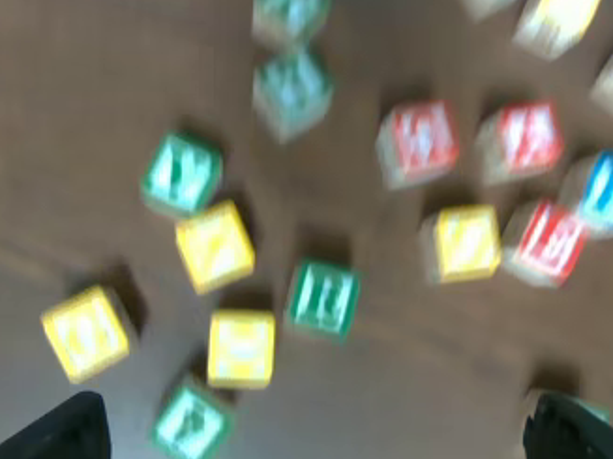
For the yellow-edged block @ (465, 231), what's the left/right correction for the gripper, in cm?
=> 7.6 cm to the right
Could you work out how far sideways the hand needs to shift to line up with the yellow block @ (244, 326), in cm?
=> 3.2 cm to the left
how far ahead along the gripper direction is the yellow-edged block @ (465, 231)
(Unit: cm)
=> 19.9 cm
Does the TCP fall short of the yellow block @ (244, 326) after 30 cm along its heading? Write 1 for yes and 0 for no.
=> 0
